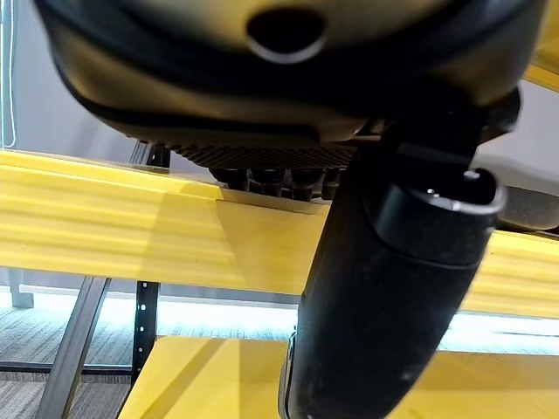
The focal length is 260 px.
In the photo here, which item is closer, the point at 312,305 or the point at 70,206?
the point at 312,305

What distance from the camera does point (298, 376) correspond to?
8.1 centimetres

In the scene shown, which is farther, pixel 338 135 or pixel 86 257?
pixel 86 257

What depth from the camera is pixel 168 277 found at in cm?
12.5

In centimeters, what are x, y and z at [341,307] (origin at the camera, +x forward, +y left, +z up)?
(6.4, -1.2, -2.1)

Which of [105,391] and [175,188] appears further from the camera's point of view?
[105,391]

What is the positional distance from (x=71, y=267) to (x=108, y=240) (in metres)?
0.02

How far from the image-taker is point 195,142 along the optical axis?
6.7 centimetres

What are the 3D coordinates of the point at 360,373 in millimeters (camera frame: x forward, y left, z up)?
(66, -17, -38)

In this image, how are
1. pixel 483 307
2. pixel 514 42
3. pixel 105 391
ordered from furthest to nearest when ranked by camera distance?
pixel 105 391 → pixel 483 307 → pixel 514 42

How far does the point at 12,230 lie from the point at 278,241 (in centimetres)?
11.7

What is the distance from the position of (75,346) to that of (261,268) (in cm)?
40.2

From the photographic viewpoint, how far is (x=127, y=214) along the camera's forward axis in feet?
0.38

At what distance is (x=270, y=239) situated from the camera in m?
0.12

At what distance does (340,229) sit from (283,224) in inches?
2.21

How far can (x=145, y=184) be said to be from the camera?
0.377 ft

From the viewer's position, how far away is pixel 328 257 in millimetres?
69

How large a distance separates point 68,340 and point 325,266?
1.507 ft

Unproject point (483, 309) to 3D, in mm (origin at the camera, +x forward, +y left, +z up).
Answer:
(165, -120, -56)

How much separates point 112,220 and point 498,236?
0.650 feet

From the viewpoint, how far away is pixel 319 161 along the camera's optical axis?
0.08m

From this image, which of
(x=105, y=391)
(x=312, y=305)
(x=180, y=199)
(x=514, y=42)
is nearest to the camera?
(x=514, y=42)

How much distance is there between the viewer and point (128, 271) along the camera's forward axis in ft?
0.41
